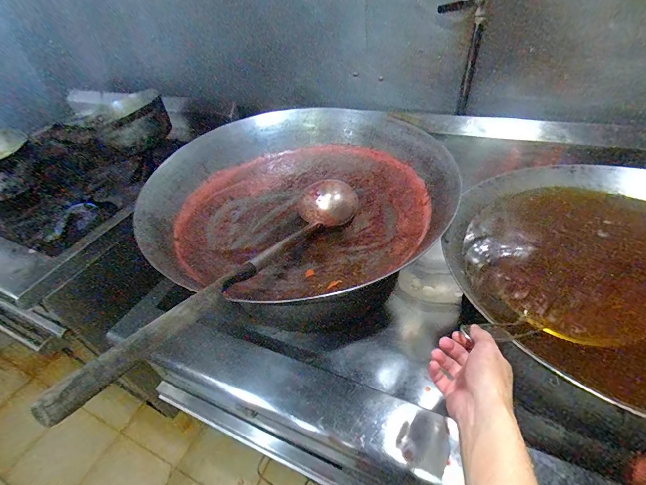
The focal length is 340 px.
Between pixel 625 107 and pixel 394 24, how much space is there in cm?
60.3

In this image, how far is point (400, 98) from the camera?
1.060 meters

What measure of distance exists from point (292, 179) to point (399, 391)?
64.3cm

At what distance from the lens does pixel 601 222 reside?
25.80 inches

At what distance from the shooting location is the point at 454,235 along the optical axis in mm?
620

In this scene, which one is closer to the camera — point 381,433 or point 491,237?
point 381,433

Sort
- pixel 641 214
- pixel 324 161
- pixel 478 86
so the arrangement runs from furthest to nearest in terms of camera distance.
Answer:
pixel 324 161 → pixel 478 86 → pixel 641 214

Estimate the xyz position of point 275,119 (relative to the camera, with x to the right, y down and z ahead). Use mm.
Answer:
(-143, -369, 1007)

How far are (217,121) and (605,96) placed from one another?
973 millimetres

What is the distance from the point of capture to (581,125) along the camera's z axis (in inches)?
32.49

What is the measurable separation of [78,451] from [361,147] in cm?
145.0

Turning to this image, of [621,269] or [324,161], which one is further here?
[324,161]

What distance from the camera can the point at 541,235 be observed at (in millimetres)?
647

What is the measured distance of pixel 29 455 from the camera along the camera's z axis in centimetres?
118.3

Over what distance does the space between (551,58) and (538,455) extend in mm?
827

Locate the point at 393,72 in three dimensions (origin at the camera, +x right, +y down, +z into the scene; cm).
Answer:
(21.3, -51.5, 102.4)

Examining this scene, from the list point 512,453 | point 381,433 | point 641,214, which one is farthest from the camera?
point 641,214

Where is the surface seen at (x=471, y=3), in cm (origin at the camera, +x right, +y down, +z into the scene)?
(32.8, -52.9, 74.8)

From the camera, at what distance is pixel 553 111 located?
33.18 inches

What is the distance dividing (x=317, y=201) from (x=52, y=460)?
4.329ft

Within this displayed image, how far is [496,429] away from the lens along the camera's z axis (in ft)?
0.805

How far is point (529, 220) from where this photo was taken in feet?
2.211

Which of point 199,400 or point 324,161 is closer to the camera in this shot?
point 199,400
